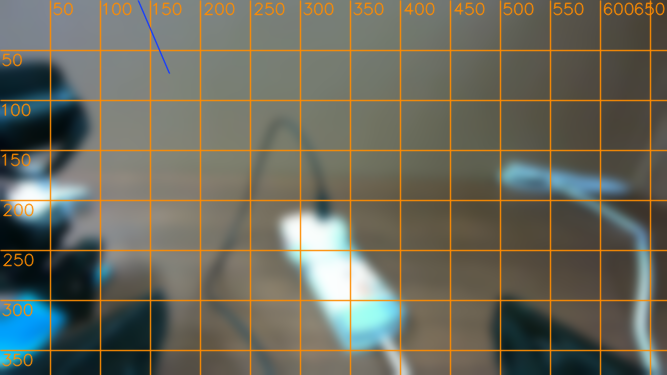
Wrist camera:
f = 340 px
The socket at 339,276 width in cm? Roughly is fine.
6 centimetres
